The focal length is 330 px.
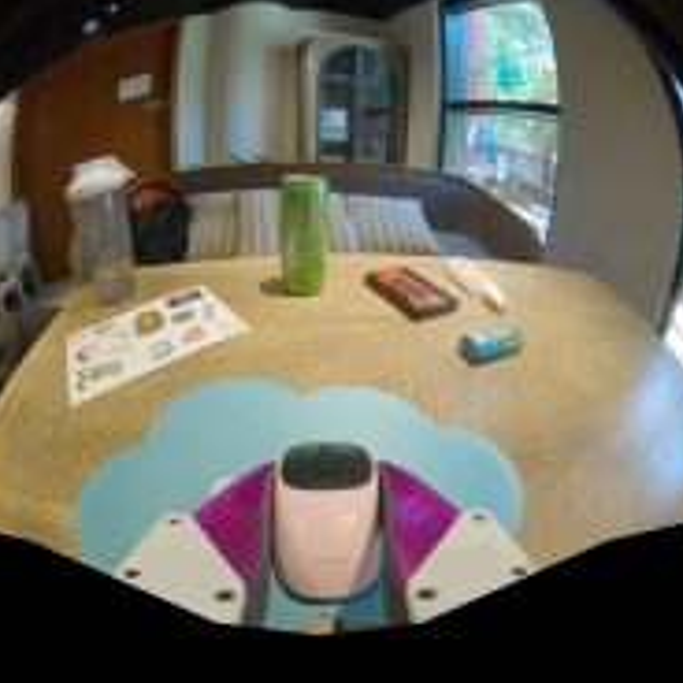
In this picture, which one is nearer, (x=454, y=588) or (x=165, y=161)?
(x=454, y=588)

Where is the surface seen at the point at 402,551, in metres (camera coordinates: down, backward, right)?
(0.062, -0.080, 0.019)

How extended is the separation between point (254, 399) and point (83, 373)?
0.675 ft

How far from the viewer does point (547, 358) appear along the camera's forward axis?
13.35 inches

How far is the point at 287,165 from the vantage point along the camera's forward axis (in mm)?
1309

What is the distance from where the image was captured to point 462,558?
0.237 ft

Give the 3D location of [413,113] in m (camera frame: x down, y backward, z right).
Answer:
(-1.826, -2.084, 0.616)

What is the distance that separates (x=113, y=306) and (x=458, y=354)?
466 millimetres

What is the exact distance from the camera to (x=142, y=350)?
308mm

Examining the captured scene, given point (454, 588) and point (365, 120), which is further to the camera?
point (365, 120)

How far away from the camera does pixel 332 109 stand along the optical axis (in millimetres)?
2000

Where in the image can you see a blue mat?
[295,436]

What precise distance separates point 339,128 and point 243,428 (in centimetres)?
250.7

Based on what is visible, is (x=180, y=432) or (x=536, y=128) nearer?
(x=180, y=432)

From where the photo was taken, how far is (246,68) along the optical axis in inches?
72.98

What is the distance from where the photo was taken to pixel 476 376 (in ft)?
1.003

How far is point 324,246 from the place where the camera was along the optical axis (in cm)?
40.4

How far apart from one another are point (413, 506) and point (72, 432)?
11.15 inches
